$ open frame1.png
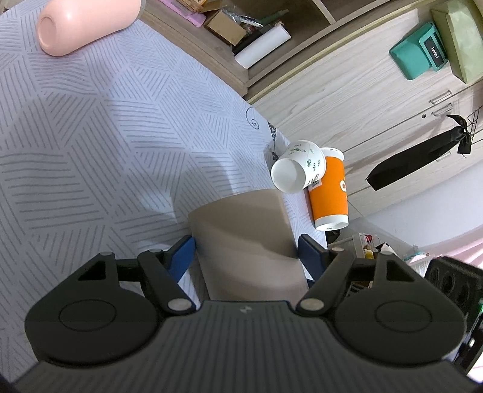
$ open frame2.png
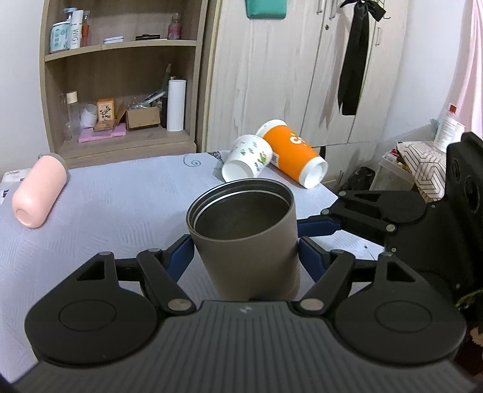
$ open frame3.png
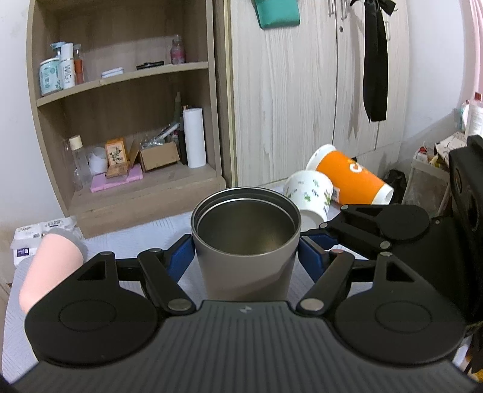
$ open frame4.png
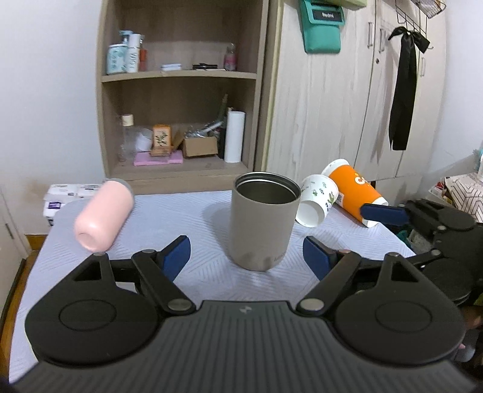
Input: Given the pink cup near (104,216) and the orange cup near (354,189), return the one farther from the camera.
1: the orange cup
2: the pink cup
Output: 1
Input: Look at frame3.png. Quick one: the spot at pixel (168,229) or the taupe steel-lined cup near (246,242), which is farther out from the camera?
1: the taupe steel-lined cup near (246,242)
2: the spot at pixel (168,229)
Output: 2
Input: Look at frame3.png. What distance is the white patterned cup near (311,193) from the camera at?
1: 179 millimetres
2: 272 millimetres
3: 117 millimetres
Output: 2
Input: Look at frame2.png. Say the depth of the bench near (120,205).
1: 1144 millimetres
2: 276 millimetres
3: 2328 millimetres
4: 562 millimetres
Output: 2
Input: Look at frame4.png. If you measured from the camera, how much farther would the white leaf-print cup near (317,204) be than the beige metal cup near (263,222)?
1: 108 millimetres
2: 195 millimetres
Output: 1
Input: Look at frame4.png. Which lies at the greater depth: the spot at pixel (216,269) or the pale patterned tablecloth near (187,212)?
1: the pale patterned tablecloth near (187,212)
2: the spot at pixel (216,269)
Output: 1
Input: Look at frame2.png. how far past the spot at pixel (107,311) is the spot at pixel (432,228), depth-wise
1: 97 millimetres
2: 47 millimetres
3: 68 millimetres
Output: 3
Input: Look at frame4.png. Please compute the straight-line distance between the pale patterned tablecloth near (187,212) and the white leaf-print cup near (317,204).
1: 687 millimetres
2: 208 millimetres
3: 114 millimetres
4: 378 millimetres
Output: 2
